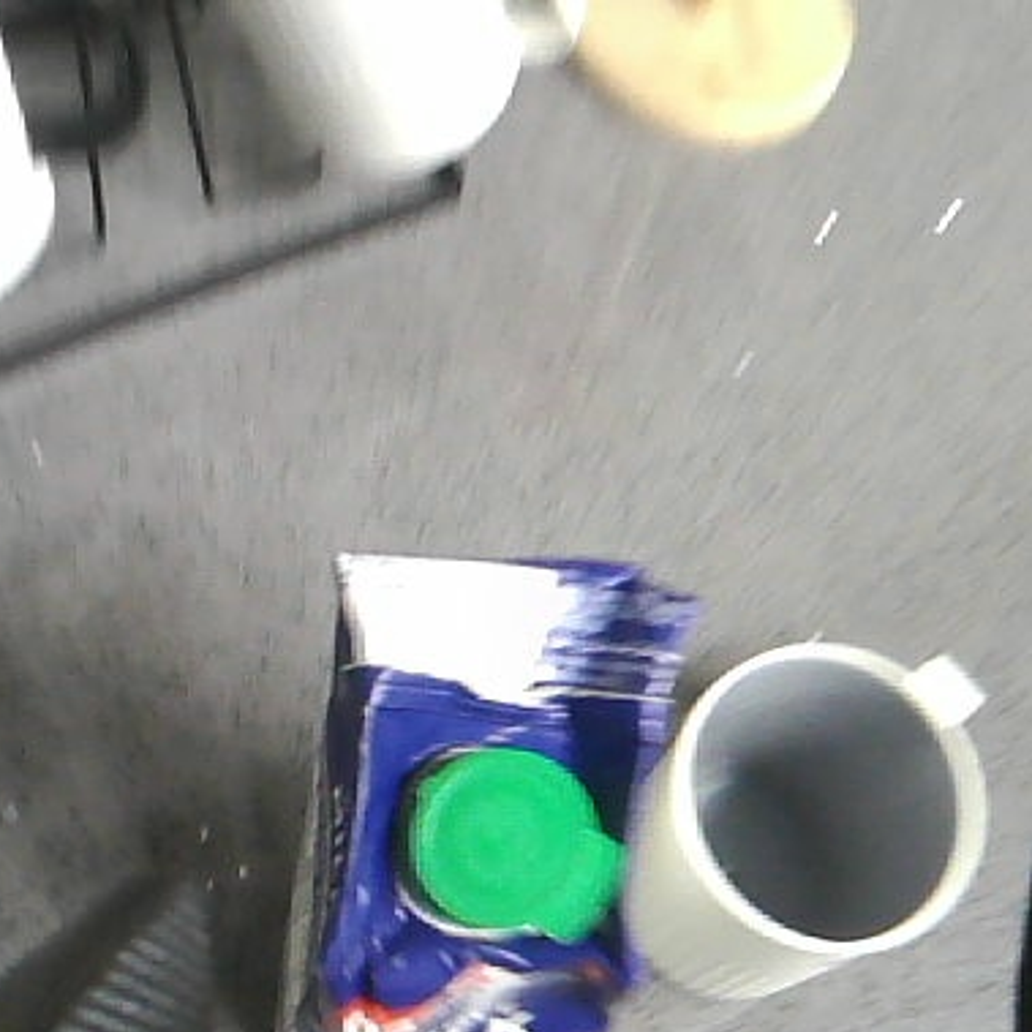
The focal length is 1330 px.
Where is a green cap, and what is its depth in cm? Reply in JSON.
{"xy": [510, 850], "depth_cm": 22.8}
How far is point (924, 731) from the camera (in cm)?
37.1
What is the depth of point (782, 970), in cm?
36.6
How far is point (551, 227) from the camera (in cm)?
53.2
